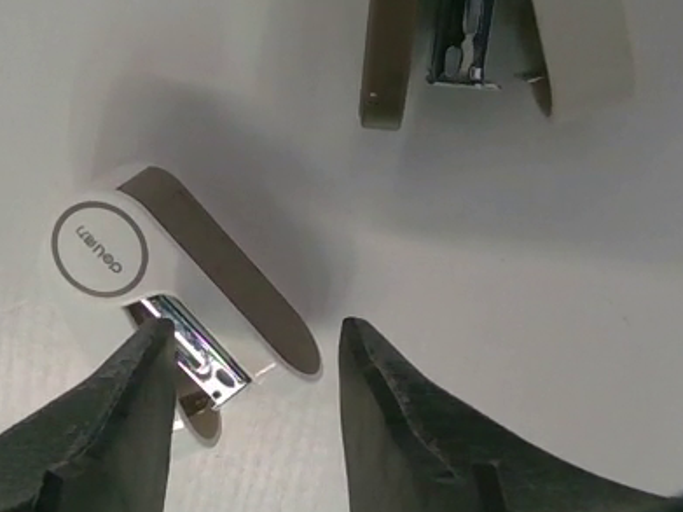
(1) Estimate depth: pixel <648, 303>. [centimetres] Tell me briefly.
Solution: In this image, the depth of pixel <648, 303> is roughly 17.6 centimetres.
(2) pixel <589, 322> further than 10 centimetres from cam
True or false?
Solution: True
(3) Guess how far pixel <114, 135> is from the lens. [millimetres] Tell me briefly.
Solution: From the viewpoint of this photo, pixel <114, 135> is 170 millimetres away.
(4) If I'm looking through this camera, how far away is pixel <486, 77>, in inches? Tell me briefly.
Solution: The camera sees pixel <486, 77> at a depth of 6.4 inches.
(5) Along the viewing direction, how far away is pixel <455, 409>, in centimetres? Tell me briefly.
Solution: The estimated depth of pixel <455, 409> from the camera is 9.9 centimetres.
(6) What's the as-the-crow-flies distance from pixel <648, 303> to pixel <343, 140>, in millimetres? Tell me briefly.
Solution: The straight-line distance between pixel <648, 303> and pixel <343, 140> is 78 millimetres.
